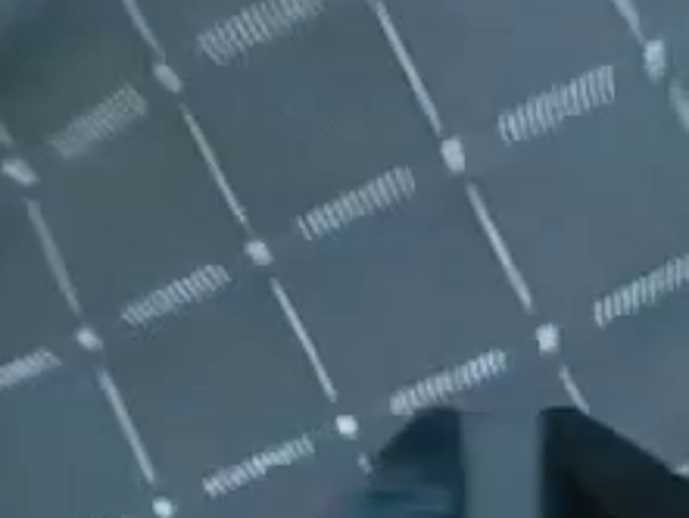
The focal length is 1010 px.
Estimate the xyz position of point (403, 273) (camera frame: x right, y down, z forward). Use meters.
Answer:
(0.010, 0.002, 0.172)

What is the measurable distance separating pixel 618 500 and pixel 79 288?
0.13 metres

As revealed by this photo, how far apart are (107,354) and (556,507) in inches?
4.23

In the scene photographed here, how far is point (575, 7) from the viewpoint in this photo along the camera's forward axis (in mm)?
162

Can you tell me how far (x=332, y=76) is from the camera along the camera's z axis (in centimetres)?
16.9

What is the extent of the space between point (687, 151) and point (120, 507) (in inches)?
4.60

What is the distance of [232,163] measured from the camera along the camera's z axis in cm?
17.5

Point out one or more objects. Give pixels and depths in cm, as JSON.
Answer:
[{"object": "cloth", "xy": [509, 185], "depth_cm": 16.8}]

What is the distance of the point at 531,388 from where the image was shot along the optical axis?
17.1 centimetres

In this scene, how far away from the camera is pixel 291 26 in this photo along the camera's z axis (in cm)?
16.8

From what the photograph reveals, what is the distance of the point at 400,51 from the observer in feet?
0.55

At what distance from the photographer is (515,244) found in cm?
16.9

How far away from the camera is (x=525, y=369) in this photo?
0.560 ft

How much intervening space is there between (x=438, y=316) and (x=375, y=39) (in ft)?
0.16

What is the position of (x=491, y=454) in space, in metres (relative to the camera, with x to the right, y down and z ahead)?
(0.025, 0.033, 0.171)
